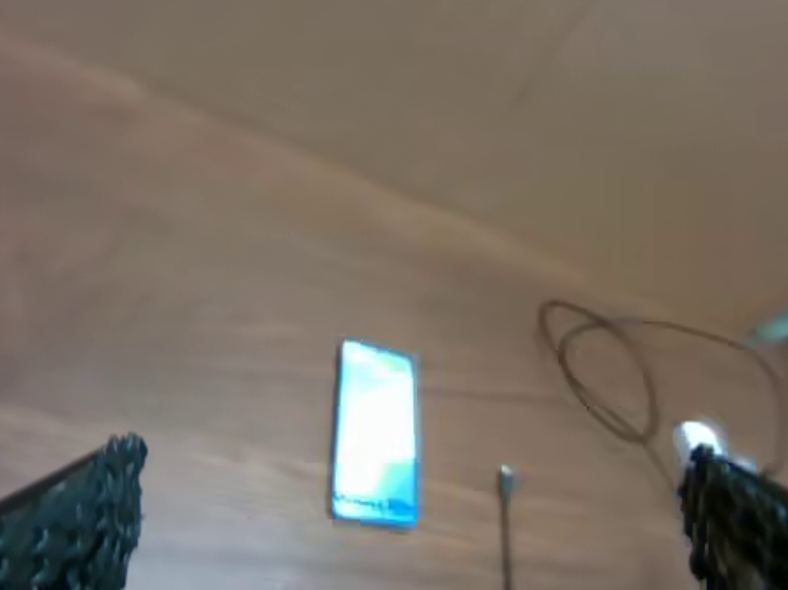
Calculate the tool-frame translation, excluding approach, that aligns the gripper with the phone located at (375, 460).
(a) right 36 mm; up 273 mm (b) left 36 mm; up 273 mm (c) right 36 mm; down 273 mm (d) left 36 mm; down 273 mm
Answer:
d
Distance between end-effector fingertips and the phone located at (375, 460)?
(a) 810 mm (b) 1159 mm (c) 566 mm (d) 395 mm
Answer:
d
